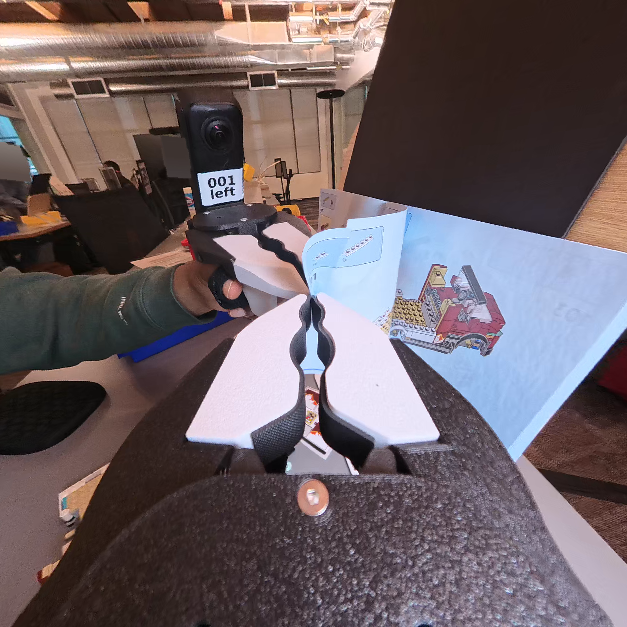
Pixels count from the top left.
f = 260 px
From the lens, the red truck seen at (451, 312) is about seventeen centimetres away.
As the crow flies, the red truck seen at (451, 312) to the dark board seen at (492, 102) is thirteen centimetres.
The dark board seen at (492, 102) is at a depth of sixteen centimetres.
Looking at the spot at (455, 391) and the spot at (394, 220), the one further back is the spot at (394, 220).
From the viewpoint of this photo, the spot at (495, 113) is sixteen centimetres away.
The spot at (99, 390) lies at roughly forty-five centimetres from the camera.
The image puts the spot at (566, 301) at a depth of twelve centimetres.
